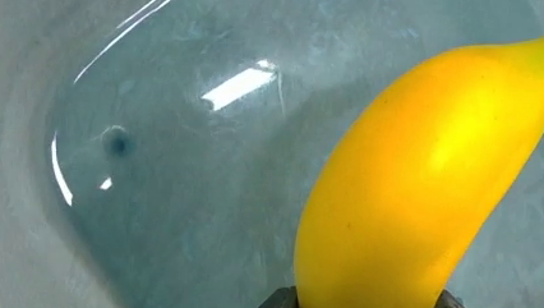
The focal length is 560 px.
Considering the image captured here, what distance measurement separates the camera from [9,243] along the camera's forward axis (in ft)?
0.58

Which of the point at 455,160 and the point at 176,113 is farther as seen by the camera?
the point at 176,113

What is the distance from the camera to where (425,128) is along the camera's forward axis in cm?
9.8

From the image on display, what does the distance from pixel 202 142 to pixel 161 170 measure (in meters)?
0.01

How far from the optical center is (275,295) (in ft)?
0.42

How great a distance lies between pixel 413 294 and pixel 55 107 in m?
0.12

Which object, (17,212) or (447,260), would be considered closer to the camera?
(447,260)

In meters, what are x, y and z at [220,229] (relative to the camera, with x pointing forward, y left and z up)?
(0.188, 0.016, -0.025)

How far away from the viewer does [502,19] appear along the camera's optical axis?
20.5cm

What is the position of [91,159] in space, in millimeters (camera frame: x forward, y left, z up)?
(181, 53, -2)

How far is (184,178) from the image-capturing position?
0.19 m

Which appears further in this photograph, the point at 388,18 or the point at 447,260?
the point at 388,18

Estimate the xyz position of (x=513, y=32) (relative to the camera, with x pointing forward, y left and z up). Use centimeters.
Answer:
(20.6, -9.3, 4.7)

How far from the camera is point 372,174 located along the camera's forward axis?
0.10 metres

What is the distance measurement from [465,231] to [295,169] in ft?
0.31

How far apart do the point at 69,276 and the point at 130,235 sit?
0.070 ft

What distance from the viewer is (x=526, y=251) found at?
0.697ft

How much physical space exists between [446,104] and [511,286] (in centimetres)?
14.6

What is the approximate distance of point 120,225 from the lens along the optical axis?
18.2 cm

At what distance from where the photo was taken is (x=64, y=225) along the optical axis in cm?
17.9

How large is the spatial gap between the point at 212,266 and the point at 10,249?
0.191 ft
